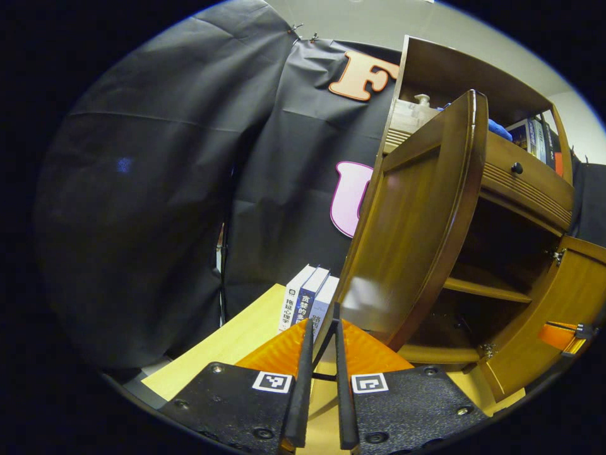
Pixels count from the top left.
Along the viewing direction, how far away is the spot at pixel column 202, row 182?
0.451 meters
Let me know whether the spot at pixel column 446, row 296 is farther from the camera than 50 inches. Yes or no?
No
